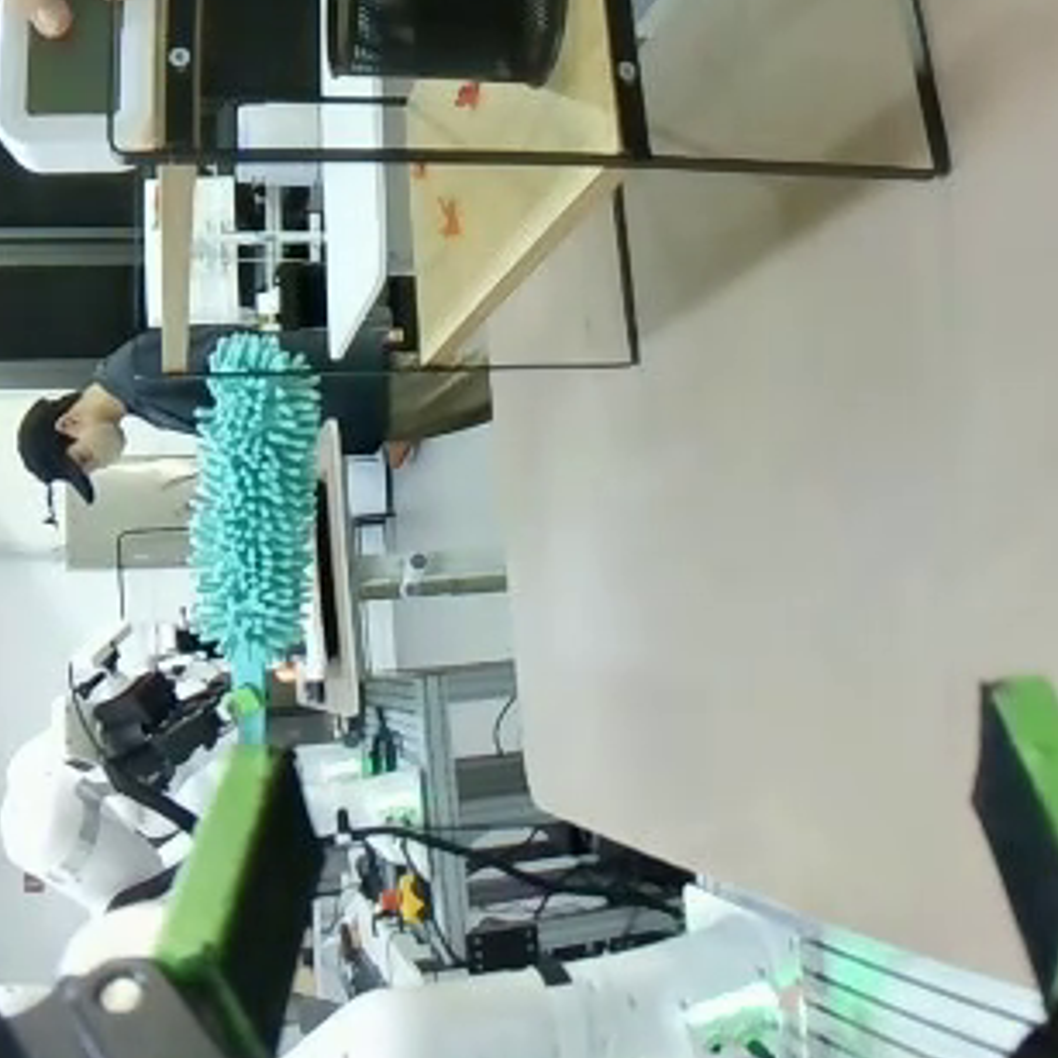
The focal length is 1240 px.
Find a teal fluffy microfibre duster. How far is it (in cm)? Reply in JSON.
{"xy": [246, 518], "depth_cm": 97.8}
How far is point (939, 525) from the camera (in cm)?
56.2
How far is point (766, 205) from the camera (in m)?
0.713
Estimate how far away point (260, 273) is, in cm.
451.2
